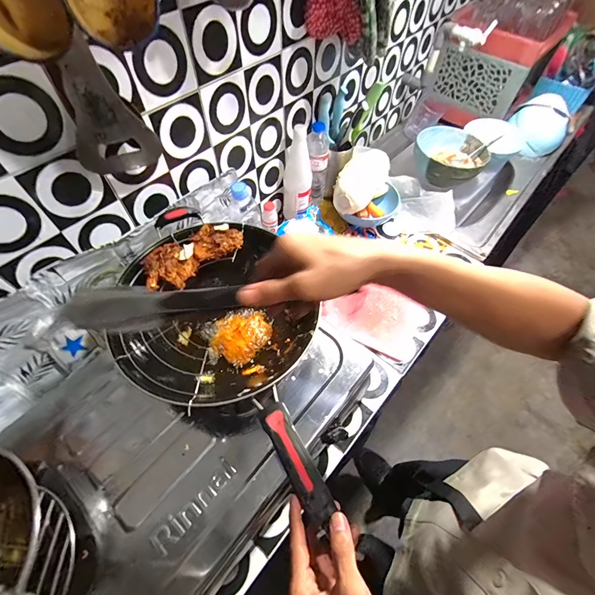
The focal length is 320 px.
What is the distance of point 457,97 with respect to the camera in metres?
1.031

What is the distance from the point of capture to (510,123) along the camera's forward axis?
99.4 cm

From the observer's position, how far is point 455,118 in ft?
3.558

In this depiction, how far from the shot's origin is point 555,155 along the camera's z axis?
1.038 m

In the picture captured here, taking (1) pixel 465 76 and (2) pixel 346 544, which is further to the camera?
(1) pixel 465 76

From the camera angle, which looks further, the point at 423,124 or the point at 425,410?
the point at 425,410

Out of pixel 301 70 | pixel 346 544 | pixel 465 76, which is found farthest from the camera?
pixel 465 76

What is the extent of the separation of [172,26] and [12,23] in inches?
8.02

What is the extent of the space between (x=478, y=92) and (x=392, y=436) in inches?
49.60

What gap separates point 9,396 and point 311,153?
783 mm

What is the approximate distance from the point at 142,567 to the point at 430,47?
1366mm

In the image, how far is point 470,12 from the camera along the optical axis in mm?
890

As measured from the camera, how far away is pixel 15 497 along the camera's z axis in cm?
41.1

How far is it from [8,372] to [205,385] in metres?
0.359

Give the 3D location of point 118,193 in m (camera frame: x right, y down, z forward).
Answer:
(-0.290, -0.168, 0.516)

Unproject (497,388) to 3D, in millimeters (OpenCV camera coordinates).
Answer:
(856, 387, 1362)

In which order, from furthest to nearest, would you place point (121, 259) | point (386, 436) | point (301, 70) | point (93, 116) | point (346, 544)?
point (386, 436) → point (301, 70) → point (121, 259) → point (93, 116) → point (346, 544)

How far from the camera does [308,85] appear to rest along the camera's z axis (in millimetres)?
686

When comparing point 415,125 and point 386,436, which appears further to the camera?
point 386,436

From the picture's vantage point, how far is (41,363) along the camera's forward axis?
58.7 cm

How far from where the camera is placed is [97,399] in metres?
0.803

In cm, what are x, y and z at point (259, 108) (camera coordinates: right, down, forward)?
(-7.7, -37.6, 63.5)

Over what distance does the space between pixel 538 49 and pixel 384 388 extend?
0.966 metres
